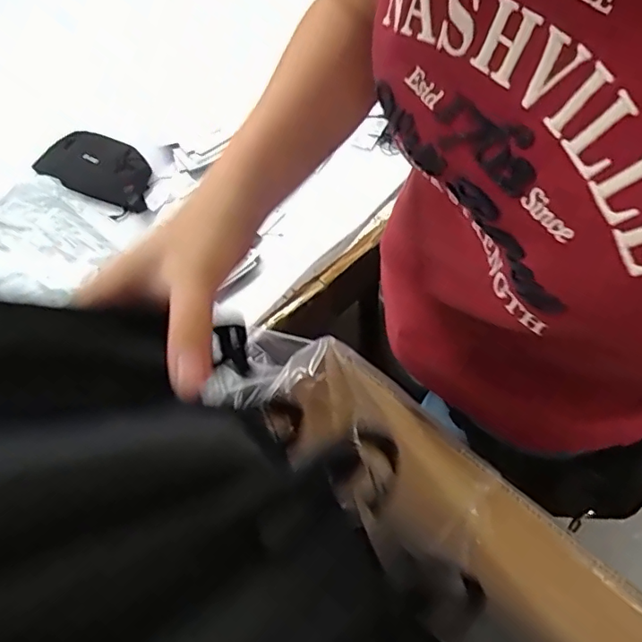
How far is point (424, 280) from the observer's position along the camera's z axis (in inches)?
14.78

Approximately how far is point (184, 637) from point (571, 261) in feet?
0.643

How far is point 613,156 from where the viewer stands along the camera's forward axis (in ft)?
0.634

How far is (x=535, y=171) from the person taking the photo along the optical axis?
216 mm

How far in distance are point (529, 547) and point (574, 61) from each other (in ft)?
1.662

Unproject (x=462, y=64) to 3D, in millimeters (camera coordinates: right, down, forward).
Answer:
(62, -113, 229)

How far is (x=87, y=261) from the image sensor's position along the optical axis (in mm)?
590

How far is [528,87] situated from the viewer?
0.211m

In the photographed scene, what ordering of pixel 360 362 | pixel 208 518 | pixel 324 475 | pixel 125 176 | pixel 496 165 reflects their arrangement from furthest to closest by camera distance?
pixel 125 176 > pixel 360 362 > pixel 496 165 > pixel 324 475 > pixel 208 518

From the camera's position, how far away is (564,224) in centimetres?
21.3

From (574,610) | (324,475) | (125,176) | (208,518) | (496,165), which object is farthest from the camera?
(125,176)

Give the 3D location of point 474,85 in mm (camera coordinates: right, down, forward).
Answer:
(67, -103, 229)

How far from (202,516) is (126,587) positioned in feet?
0.098

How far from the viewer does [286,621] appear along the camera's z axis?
0.165 m

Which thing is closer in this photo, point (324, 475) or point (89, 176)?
point (324, 475)

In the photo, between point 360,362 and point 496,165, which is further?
point 360,362

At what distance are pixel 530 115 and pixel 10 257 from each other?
0.564m

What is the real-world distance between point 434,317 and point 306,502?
0.226m

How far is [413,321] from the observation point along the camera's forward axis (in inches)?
16.25

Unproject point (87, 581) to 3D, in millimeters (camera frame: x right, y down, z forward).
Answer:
(-63, 70, 139)

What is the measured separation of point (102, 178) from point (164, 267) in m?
0.583

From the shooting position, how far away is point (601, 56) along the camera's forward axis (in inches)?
7.44

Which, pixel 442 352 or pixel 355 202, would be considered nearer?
pixel 442 352
